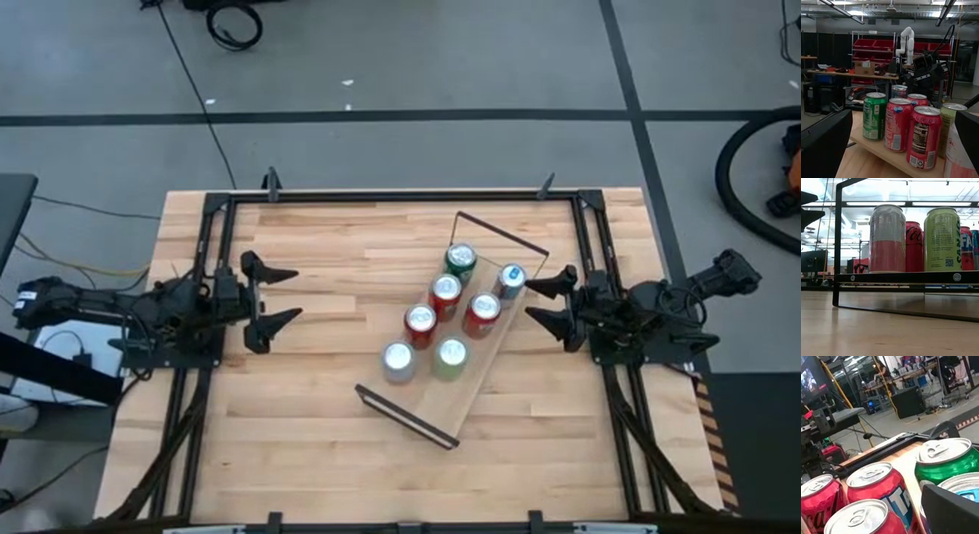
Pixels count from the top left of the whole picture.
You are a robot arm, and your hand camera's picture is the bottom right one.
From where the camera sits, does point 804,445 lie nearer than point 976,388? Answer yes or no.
yes
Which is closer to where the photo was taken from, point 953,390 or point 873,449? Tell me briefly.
Point 873,449 is closer to the camera.
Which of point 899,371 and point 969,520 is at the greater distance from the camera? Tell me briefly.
The farther one is point 899,371.
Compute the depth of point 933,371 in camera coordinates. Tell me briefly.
Maybe 4.6 m.
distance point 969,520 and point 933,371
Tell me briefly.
Around 4.8 m.
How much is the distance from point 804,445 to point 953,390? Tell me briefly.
Somewhere around 4.6 m.
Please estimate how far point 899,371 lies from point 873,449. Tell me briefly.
That's roughly 4.4 m.
